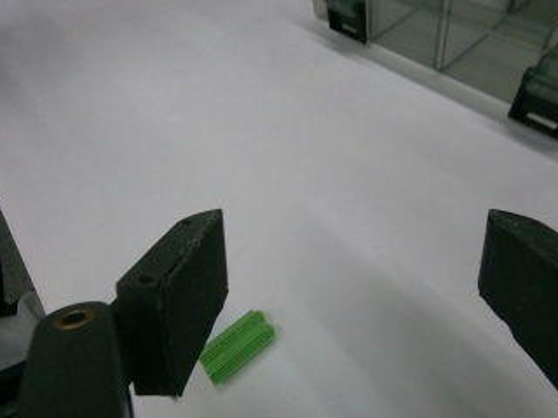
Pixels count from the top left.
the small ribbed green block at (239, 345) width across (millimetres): 12
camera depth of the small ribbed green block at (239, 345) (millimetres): 126
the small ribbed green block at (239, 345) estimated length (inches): 1
